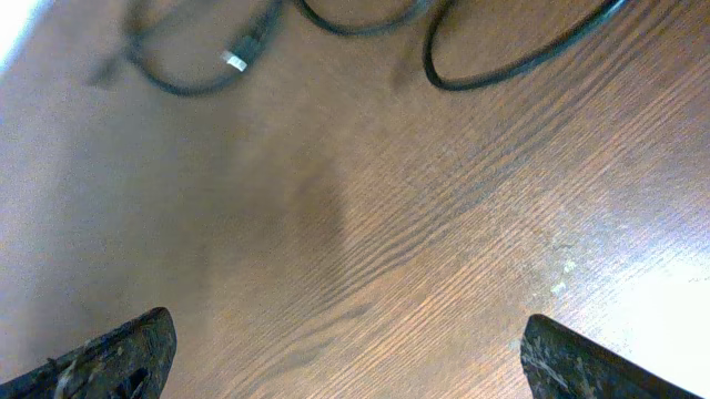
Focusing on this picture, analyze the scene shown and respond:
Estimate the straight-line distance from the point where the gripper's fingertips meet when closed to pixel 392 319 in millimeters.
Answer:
145

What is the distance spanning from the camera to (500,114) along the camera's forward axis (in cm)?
21.9

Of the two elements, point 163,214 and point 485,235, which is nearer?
point 485,235

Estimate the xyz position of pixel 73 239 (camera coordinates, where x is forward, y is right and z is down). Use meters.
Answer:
(0.320, -0.249, 0.037)

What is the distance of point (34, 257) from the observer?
33.3 cm

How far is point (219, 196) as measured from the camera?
276mm

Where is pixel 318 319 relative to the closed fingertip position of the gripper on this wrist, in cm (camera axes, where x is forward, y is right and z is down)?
(15.1, -2.2, 4.8)

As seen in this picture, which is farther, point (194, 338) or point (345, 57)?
point (194, 338)

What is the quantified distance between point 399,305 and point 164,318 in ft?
0.54

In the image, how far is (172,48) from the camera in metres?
0.30

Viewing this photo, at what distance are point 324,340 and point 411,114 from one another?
162 millimetres

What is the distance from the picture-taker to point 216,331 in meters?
0.27

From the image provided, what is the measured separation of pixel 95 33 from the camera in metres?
0.33

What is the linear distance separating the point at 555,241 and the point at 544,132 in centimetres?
6.4

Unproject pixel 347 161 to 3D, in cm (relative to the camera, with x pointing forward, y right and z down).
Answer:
(24.6, -0.3, -2.5)

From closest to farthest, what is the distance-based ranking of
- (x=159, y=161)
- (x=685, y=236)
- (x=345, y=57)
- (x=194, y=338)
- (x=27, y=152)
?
(x=685, y=236) < (x=345, y=57) < (x=194, y=338) < (x=159, y=161) < (x=27, y=152)

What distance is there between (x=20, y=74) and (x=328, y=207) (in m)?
0.35

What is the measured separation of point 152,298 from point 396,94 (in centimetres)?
24.8

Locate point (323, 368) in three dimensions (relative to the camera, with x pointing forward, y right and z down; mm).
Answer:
(243, -19, 115)

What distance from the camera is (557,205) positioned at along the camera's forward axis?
0.21 metres

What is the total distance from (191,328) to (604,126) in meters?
0.31

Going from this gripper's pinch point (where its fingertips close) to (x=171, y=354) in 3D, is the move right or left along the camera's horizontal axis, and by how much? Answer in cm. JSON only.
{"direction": "left", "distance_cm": 4.7}

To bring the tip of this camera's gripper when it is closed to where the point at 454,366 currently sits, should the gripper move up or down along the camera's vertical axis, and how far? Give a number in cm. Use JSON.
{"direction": "down", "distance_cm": 6.7}

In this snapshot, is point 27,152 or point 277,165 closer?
point 277,165

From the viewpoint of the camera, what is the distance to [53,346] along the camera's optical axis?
1.046ft

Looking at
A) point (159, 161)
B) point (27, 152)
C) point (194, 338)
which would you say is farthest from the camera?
point (27, 152)

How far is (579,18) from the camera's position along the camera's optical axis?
20.9cm
